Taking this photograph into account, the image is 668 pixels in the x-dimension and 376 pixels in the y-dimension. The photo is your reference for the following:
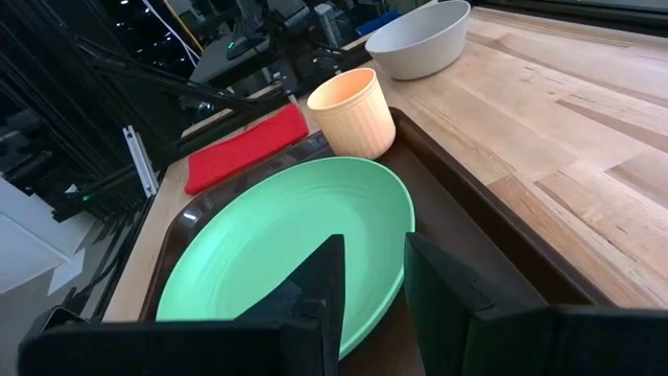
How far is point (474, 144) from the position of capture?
362 millimetres

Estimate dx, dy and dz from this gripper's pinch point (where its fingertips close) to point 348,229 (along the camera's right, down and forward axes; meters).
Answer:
(-0.002, 0.022, 0.228)

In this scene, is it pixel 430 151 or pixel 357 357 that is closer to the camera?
pixel 357 357

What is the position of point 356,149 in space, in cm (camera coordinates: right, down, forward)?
(2.0, -4.6, 39.9)

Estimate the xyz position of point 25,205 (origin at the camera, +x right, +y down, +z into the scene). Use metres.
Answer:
(-2.494, 0.133, 2.641)

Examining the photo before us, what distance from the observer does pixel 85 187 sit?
76.7cm

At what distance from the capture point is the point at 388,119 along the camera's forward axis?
40.1cm

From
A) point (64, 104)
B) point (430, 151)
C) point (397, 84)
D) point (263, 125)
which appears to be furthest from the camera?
point (64, 104)

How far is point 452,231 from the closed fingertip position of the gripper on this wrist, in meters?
0.199

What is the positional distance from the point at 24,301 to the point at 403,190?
3518 millimetres

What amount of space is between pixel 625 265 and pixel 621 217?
4.1 cm

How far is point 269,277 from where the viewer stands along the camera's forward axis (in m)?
0.333

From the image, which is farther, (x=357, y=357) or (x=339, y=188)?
(x=339, y=188)

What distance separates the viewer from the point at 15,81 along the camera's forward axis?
2.266m

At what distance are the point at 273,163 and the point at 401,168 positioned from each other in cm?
21.1

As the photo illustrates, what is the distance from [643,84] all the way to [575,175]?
0.463ft

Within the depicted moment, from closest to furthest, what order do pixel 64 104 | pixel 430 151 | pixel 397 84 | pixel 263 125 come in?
pixel 430 151, pixel 397 84, pixel 263 125, pixel 64 104

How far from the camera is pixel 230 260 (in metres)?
0.374

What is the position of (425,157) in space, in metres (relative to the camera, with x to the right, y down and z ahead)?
(0.091, -0.033, 0.361)

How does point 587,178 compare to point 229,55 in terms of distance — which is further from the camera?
point 229,55

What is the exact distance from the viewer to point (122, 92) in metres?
0.660

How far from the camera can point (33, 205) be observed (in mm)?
2703

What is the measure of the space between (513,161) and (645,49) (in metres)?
0.209

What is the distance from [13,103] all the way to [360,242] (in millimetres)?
3110

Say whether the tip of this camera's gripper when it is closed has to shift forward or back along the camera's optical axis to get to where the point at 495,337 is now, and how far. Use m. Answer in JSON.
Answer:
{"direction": "back", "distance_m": 0.057}

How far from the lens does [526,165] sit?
1.018 feet

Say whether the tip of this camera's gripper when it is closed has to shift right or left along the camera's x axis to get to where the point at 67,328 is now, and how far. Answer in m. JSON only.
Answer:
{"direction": "left", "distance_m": 0.039}
